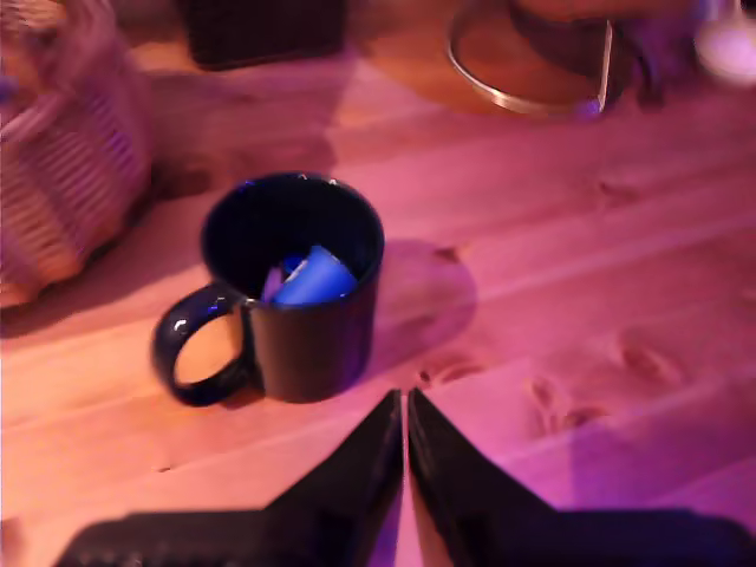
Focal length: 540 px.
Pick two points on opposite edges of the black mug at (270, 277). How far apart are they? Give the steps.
Actual span ≈ 11.1 cm
Edge pixels: (256, 385), (284, 173)
Apparent span = sqrt((284 - 256)^2 + (385 - 173)^2) = 214 px
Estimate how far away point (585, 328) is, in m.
0.339
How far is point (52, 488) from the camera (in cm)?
26.1
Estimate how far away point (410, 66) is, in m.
0.488
